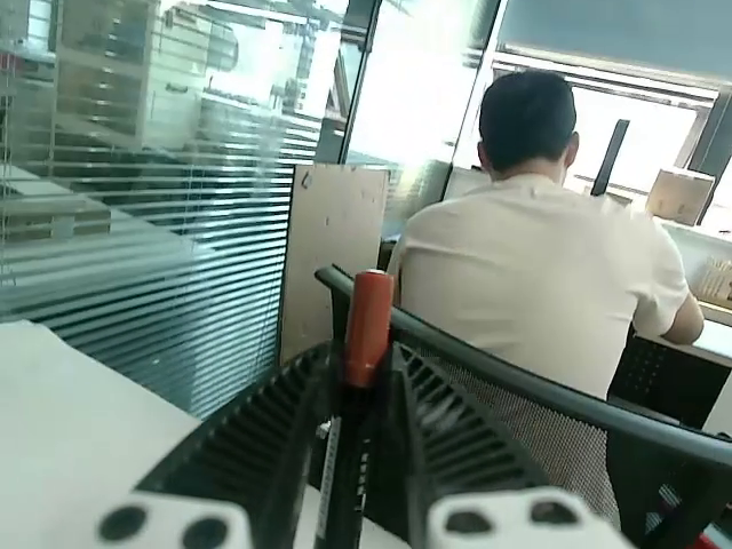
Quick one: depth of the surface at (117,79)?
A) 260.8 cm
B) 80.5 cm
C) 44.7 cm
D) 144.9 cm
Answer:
B
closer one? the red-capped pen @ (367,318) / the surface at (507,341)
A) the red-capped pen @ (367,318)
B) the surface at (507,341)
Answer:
A
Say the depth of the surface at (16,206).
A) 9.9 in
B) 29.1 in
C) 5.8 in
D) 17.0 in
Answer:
B
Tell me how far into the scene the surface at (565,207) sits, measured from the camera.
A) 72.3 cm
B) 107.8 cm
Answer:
A
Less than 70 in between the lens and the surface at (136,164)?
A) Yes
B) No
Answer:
A
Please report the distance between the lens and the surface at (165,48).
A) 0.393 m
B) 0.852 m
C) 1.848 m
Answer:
B
